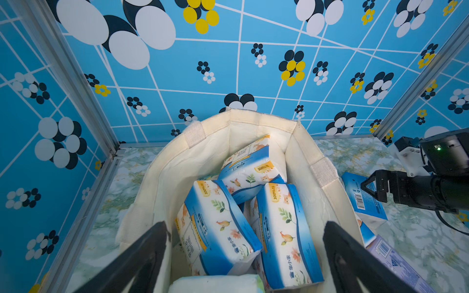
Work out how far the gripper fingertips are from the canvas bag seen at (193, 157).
9.3 inches

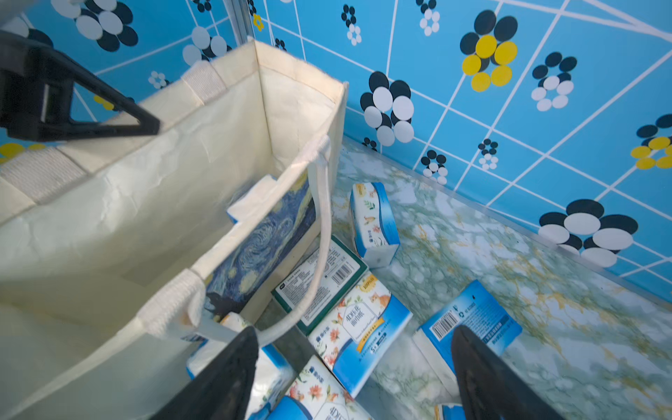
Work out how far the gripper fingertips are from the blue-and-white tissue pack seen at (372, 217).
13.0 inches

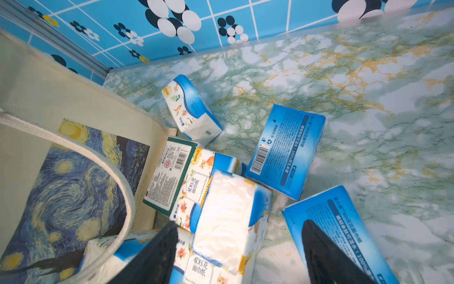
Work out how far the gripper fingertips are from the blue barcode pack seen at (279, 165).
6.6 inches

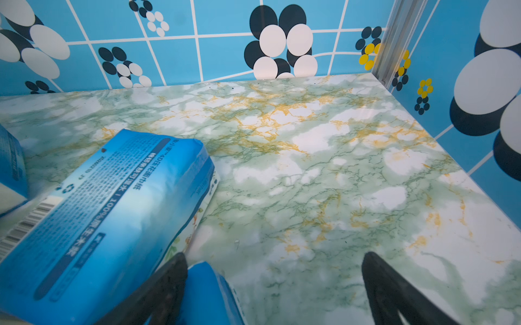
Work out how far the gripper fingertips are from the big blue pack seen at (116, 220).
4.0 inches

